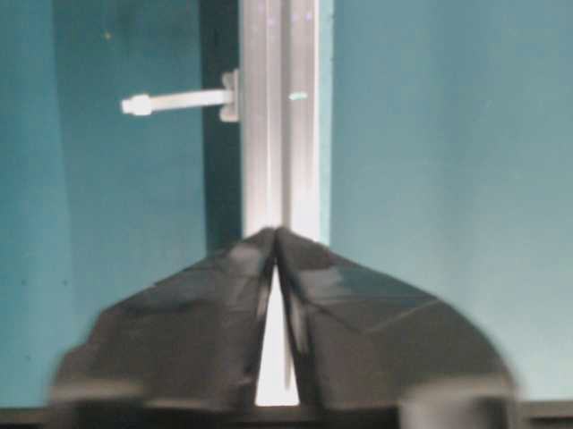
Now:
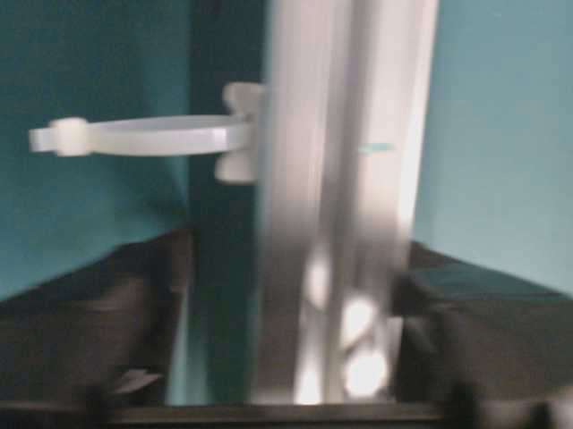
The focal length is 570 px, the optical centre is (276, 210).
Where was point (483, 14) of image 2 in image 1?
[376, 35]
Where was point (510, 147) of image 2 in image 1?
[400, 113]
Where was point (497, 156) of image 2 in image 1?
[393, 120]
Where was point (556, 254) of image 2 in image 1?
[436, 181]
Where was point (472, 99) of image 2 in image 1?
[374, 85]
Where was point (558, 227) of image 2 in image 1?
[435, 163]
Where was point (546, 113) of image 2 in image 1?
[420, 92]
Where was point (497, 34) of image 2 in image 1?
[385, 46]
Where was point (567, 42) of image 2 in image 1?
[428, 49]
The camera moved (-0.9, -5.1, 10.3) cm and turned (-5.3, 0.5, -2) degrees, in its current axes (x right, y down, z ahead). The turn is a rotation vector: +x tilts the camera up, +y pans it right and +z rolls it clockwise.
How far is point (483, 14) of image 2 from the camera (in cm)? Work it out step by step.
Same point in image 1: (376, 35)
Lens distortion: small
Corrected for the turn = (376, 35) rotated by (5.3, -0.5, 2) degrees = (381, -21)
Shift in x = 381 - 483 = -102 px
Pixels from centre = 381 - 276 = 105 px
Depth = (focal length · move right - pixels from centre · move ahead) / shift = (570 · (-0.9) - 105 · 10.3) / (-102) = (-513 - 1081.5) / (-102) = -1594.5 / (-102) = 15.6 cm
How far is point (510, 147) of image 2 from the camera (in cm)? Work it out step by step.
Same point in image 1: (400, 113)
Lens distortion: small
Corrected for the turn = (400, 113) rotated by (5.3, -0.5, 2) degrees = (402, 62)
Shift in x = 402 - 510 = -108 px
Pixels from centre = 402 - 276 = 126 px
Depth = (focal length · move right - pixels from centre · move ahead) / shift = (570 · (-0.9) - 126 · 10.3) / (-108) = (-513 - 1297.8) / (-108) = -1810.8 / (-108) = 16.8 cm
